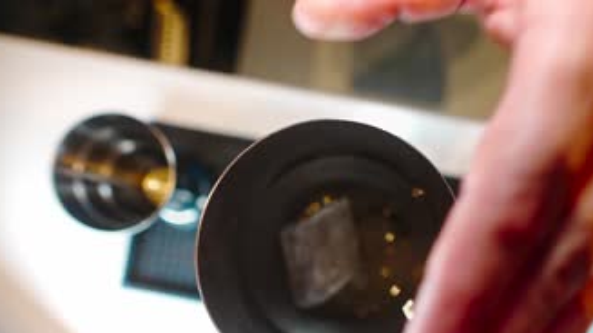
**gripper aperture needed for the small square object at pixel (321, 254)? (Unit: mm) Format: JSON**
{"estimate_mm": 48}

